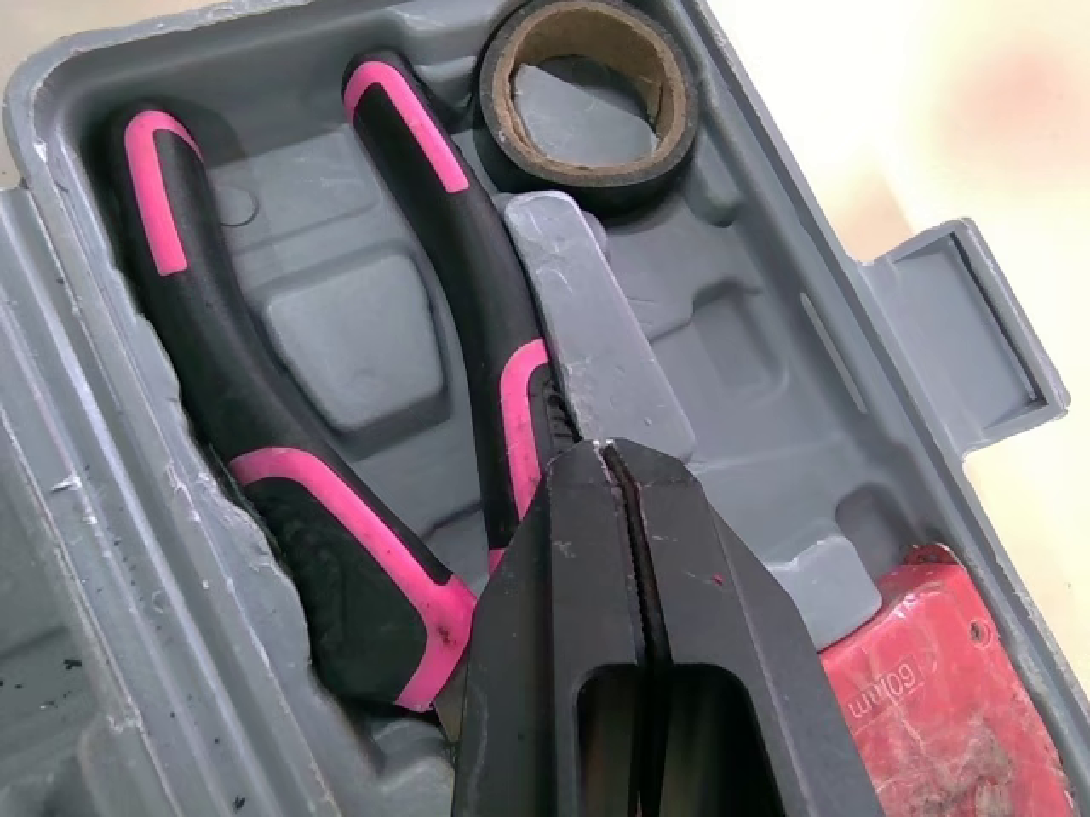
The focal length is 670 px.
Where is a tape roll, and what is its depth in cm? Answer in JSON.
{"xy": [607, 33], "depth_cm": 12.4}
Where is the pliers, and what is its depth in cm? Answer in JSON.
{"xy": [387, 611], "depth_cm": 9.0}
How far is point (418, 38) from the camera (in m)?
0.11
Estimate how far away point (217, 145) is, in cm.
10.8
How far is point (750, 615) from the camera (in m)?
0.06
